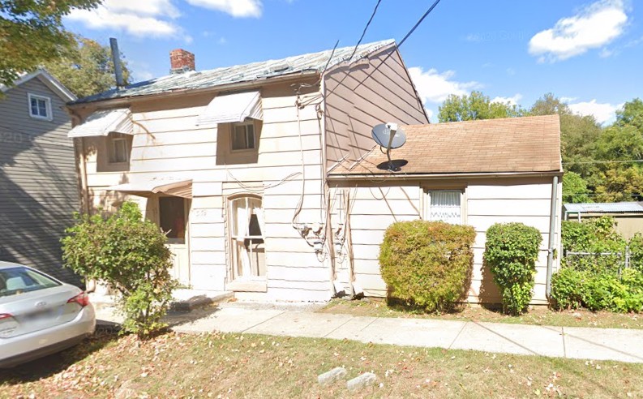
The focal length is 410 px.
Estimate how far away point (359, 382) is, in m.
4.605
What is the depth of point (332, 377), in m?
4.773
